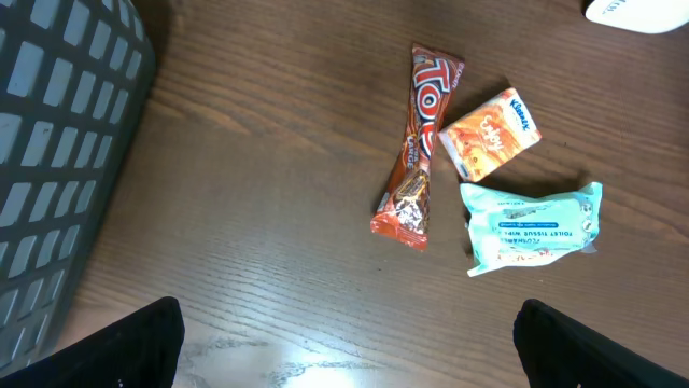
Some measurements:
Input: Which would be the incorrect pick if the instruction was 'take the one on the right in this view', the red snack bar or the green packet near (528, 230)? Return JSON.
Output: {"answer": "the red snack bar"}
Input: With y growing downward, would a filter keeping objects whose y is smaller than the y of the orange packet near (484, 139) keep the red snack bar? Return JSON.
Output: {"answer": "no"}
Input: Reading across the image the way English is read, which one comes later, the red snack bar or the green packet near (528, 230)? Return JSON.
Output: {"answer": "the green packet"}
